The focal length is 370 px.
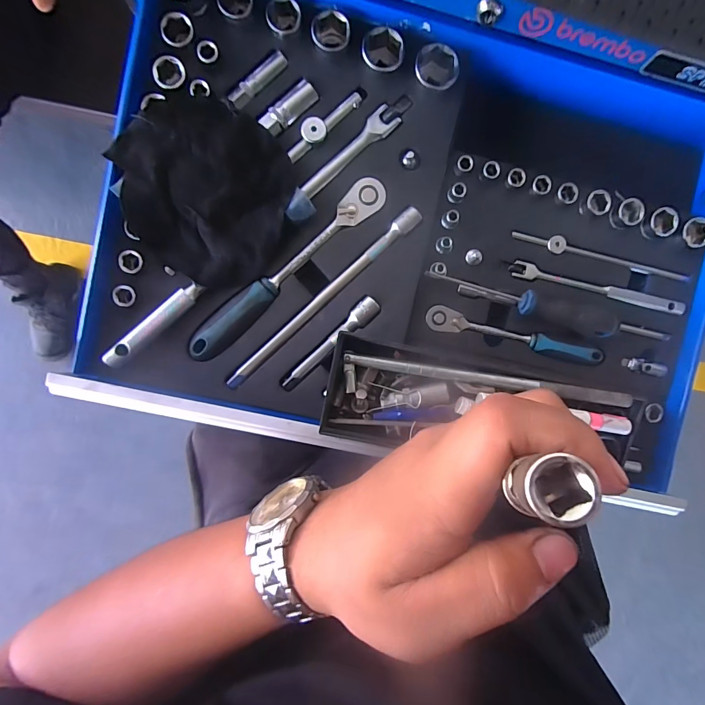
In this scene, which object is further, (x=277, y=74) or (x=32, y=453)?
(x=32, y=453)

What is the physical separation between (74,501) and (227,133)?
141.9 cm

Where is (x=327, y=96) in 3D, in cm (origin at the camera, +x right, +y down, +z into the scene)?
(-2.2, -24.0, 36.8)

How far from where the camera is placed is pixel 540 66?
38.2cm

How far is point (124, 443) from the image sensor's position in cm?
129.4

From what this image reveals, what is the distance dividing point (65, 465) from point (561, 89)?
5.207ft

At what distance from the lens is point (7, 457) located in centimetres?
125.3

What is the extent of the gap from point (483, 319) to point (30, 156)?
1.39 m

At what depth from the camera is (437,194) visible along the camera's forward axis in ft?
1.22

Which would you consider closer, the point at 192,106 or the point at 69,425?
the point at 192,106

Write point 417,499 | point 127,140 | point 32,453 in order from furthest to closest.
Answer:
1. point 32,453
2. point 127,140
3. point 417,499

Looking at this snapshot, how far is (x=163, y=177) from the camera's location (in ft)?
1.14

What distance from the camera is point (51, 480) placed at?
1265 mm

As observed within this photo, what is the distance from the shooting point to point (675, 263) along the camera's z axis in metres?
0.38

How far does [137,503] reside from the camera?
131.3 cm

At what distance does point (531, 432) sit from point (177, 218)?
35.8cm

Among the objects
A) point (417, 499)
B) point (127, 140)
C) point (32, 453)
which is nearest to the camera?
point (417, 499)

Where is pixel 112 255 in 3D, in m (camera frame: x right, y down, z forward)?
(-0.213, -0.086, 0.354)

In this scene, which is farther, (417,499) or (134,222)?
(134,222)

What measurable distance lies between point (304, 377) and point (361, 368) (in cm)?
6.7

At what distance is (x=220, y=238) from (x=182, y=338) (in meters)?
0.10

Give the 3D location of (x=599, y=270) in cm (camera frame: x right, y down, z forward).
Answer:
(25.5, -8.3, 37.3)

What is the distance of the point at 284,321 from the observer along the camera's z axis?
14.69 inches
